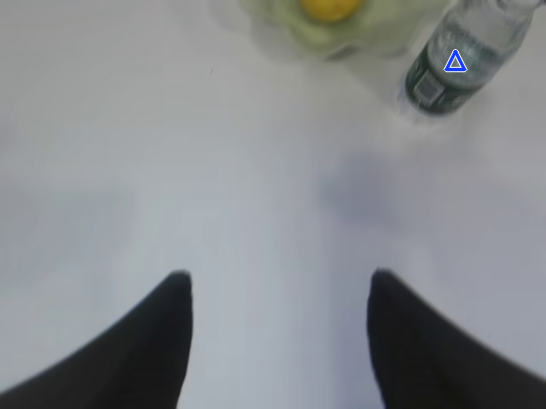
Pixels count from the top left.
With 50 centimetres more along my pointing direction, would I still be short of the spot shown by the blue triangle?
no
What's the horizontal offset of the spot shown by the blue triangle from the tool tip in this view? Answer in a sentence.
The sideways correction needed to align the end effector with the spot shown by the blue triangle is 13.4 centimetres right.
